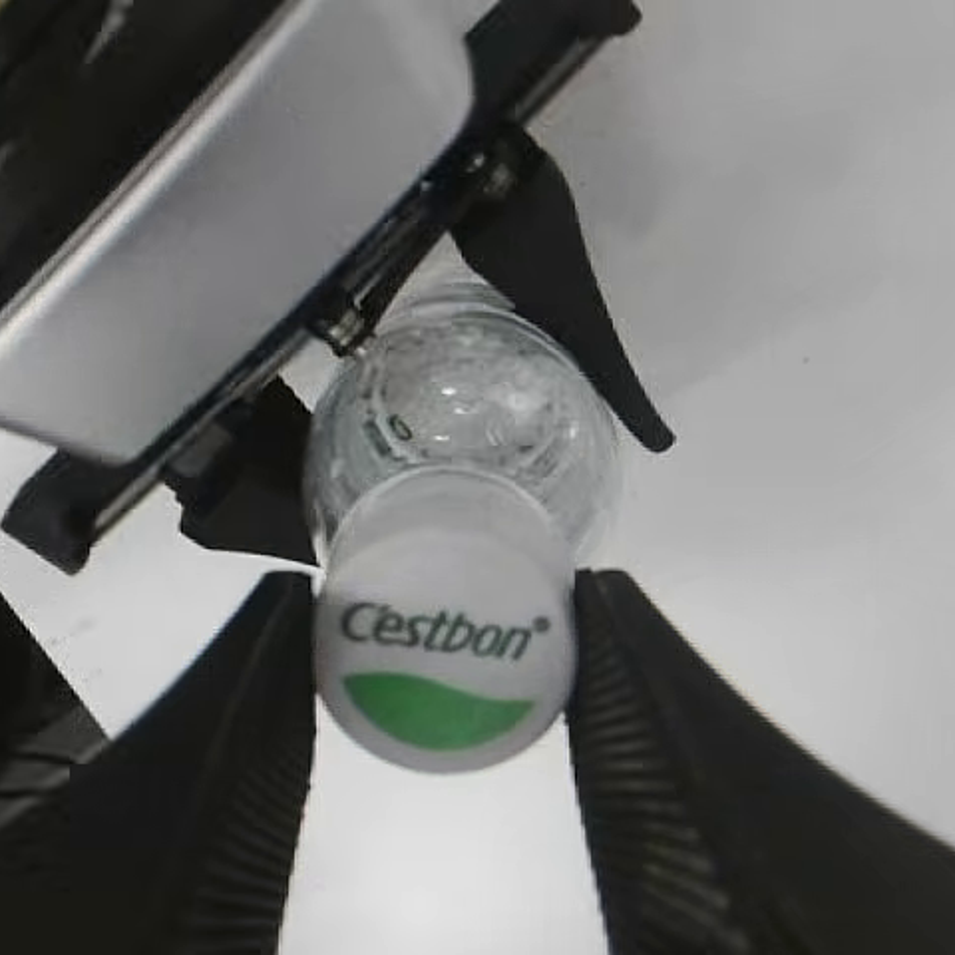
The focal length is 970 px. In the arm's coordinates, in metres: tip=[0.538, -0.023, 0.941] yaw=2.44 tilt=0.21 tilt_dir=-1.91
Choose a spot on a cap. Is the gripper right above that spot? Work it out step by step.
Cap: pixel (442, 667)
Spot straight below the gripper: (447, 645)
Offset right in the image ≈ 0.000 m
Offset up in the image ≈ 0.003 m
Image right, in the arm's axes = (cos(yaw), sin(yaw)) = (cos(2.44), sin(2.44)) = (-0.764, 0.645)
Image up, in the arm's axes = (-sin(yaw), cos(yaw)) = (-0.645, -0.764)
Move = offset right × image right + offset up × image up = 0.000 × (-0.764, 0.645) + 0.003 × (-0.645, -0.764) = (-0.002, -0.002) m
New position = tip + move = (0.538, -0.023) + (-0.002, -0.002) = (0.536, -0.025) m
Length of the move = √((-0.002)² + (-0.002)²) = 0.003 m
Lined up (within 0.02 m)? 0.003 < 0.02, so yes
